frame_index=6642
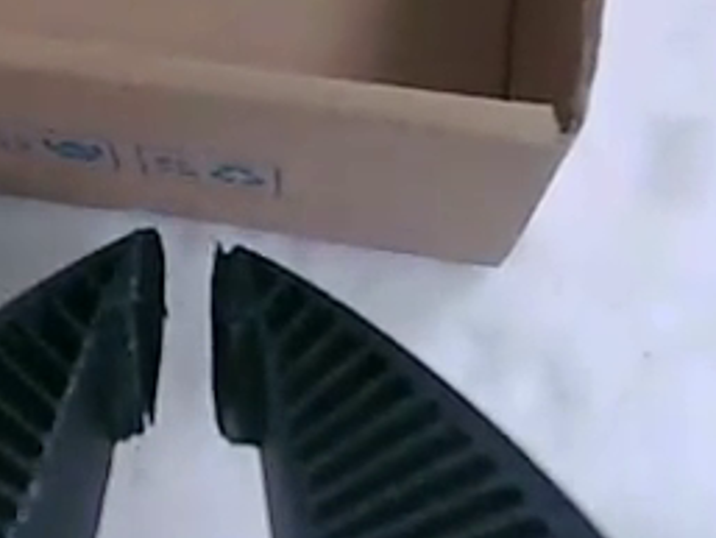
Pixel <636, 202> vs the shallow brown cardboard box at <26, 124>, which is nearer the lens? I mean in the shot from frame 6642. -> the shallow brown cardboard box at <26, 124>
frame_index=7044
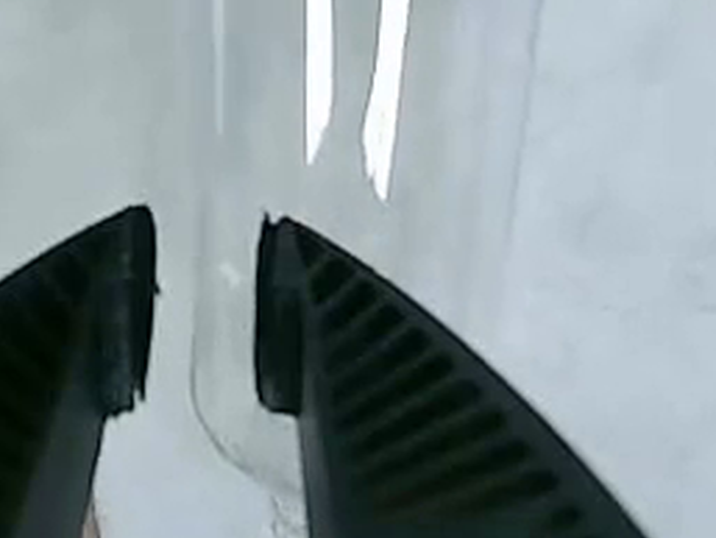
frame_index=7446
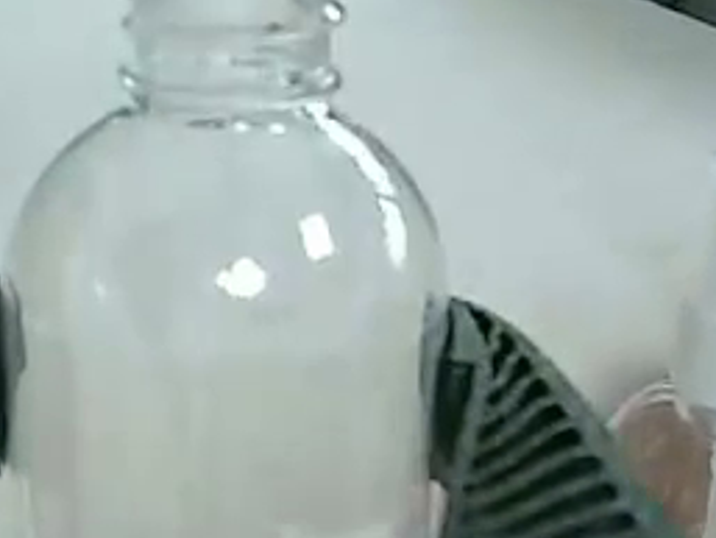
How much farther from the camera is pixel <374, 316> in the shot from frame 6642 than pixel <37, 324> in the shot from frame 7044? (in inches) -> 3.3 inches
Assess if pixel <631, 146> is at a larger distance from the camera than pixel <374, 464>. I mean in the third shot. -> yes
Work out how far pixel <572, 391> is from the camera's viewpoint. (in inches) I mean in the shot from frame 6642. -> around 7.9 inches
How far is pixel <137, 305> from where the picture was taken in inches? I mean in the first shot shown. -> around 5.1 inches
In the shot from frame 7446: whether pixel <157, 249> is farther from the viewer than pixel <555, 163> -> no
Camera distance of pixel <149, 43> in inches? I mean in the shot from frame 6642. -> around 8.6 inches
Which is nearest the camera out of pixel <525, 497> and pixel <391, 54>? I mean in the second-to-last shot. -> pixel <525, 497>
